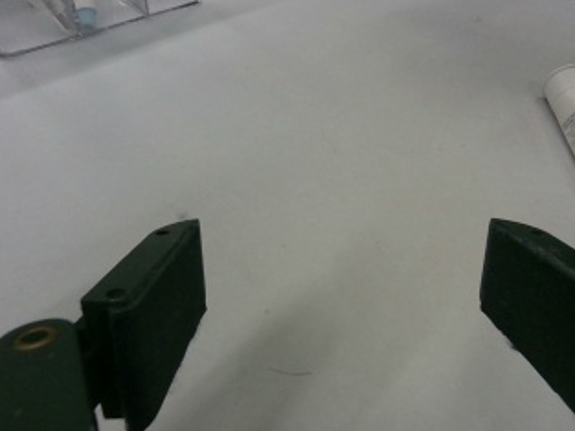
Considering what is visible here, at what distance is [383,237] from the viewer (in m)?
0.174

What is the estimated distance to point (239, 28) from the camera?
0.846 ft

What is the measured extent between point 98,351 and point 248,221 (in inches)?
4.34

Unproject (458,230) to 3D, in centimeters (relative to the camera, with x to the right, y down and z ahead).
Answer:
(8.0, 0.7, 18.1)

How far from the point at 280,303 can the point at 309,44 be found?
0.590ft

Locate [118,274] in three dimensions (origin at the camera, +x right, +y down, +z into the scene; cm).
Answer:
(-3.0, 1.0, 7.3)

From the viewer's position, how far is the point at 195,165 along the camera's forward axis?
185mm

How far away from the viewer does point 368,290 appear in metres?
0.158

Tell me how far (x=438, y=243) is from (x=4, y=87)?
0.219 m

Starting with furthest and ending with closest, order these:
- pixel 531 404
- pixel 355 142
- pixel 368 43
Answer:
1. pixel 368 43
2. pixel 355 142
3. pixel 531 404

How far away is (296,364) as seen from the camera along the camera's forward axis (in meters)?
0.138

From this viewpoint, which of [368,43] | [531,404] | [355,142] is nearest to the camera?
[531,404]

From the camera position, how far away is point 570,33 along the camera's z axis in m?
0.319

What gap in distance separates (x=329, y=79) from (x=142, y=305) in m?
0.203

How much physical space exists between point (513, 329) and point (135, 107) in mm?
190

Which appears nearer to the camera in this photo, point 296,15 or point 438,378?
point 438,378

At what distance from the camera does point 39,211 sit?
0.531 ft

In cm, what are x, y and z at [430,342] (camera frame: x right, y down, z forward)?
(5.4, 4.8, 14.8)

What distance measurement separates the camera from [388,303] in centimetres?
15.5

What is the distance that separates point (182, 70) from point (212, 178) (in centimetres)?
8.1

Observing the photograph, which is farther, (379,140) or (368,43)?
(368,43)

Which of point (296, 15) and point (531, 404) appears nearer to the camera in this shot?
point (531, 404)

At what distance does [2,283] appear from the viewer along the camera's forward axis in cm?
14.3
